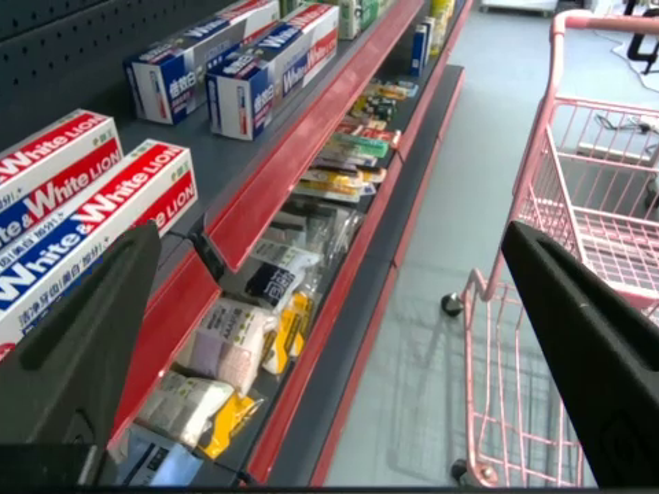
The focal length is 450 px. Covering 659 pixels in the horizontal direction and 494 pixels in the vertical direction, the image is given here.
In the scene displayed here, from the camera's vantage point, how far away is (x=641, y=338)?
0.289 feet

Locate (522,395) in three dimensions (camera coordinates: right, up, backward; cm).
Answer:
(51.7, -40.1, -124.3)

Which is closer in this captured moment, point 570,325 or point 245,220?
point 570,325

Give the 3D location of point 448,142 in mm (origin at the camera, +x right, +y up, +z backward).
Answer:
(550, 485, -2150)

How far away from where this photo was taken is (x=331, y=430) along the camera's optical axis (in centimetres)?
104.4

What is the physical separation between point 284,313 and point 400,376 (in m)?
0.671

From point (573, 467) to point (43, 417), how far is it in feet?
4.304

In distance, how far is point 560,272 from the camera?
10.7cm

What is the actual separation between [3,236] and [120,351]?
0.251m

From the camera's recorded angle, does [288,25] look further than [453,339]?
No

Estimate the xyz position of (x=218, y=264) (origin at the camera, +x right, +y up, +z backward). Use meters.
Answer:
(-0.078, -0.012, -0.317)

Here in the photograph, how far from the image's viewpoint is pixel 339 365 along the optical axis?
1145 mm

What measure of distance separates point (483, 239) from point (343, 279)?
1.001 m

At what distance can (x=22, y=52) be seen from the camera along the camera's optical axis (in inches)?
17.89

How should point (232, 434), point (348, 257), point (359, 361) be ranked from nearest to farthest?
point (232, 434), point (348, 257), point (359, 361)

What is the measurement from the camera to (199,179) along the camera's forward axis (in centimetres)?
35.7

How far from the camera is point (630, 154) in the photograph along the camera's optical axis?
209.3 cm

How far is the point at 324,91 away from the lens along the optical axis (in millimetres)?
487

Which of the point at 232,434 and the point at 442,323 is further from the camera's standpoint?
the point at 442,323

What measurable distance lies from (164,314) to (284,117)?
0.243 metres

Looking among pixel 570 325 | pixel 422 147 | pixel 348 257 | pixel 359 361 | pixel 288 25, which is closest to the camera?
pixel 570 325

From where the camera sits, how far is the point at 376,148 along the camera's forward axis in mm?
1160

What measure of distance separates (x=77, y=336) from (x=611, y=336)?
0.100 meters
